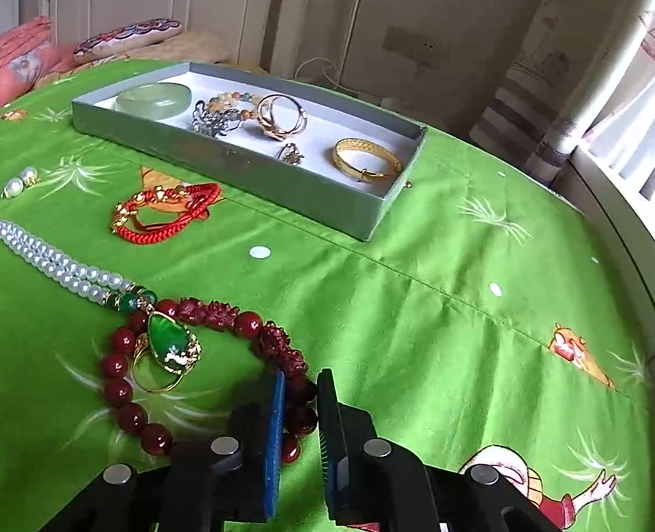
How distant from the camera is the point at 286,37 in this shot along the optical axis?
925 mm

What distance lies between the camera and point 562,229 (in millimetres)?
314

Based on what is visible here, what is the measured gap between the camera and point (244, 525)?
0.284 ft

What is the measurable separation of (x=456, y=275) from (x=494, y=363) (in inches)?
2.39

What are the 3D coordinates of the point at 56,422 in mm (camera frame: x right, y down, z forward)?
(-103, 57, 90)

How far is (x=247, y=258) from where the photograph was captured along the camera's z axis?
6.82 inches

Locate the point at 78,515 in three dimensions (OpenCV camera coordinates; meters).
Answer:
(-0.050, 0.050, 0.042)

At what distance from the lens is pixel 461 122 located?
38.30 inches

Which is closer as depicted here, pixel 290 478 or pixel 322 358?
pixel 290 478

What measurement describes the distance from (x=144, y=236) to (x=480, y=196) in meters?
0.28

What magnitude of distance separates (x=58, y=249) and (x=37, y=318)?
0.05 meters

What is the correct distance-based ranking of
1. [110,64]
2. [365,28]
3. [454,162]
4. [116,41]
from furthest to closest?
[365,28], [116,41], [110,64], [454,162]

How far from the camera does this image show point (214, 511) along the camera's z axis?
0.05 m

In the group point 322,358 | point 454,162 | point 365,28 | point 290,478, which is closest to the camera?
point 290,478

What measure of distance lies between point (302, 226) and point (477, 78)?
3.243ft

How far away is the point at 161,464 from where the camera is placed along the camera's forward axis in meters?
0.09

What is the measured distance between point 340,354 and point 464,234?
5.83 inches

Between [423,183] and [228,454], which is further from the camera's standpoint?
[423,183]

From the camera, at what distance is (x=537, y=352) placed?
0.17 m

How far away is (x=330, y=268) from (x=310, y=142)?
14.9cm

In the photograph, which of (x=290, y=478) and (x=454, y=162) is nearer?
(x=290, y=478)

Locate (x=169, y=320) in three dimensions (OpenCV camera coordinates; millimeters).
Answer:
(-63, 21, 127)

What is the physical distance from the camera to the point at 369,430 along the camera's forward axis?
0.275 ft
